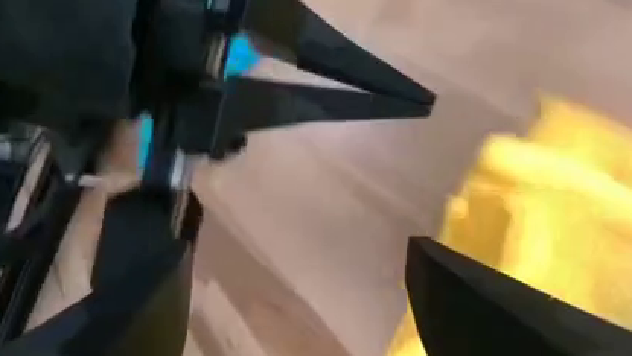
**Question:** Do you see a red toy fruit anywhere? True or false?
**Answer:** false

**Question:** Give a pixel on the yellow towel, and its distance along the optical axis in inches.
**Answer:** x=591, y=204, 8in

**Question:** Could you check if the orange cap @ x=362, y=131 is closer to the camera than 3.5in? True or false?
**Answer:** not in view

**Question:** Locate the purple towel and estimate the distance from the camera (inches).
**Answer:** not in this picture

